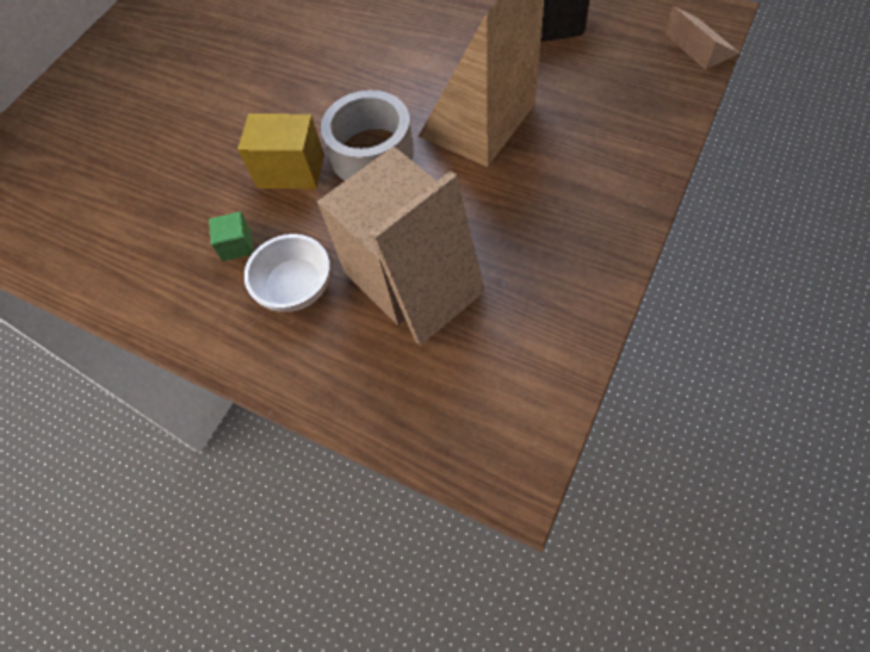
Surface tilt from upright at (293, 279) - 90°
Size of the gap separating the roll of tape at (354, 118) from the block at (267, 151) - 0.7 centimeters
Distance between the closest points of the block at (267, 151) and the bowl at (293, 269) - 8.4 centimeters
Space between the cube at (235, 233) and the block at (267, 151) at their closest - 5.8 centimeters
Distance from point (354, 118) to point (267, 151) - 11.8 centimeters
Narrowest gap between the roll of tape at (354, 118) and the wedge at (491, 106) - 0.8 centimeters
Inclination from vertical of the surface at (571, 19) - 0°
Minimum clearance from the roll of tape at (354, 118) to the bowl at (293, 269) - 9.8 centimeters
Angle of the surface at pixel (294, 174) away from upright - 0°
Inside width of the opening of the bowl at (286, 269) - 7.8 centimeters
